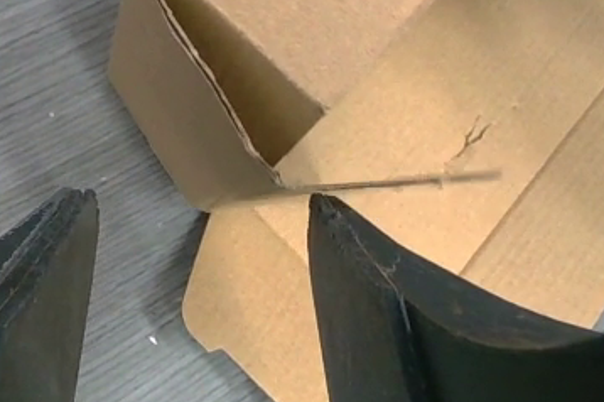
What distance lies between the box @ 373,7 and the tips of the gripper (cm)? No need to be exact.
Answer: 6
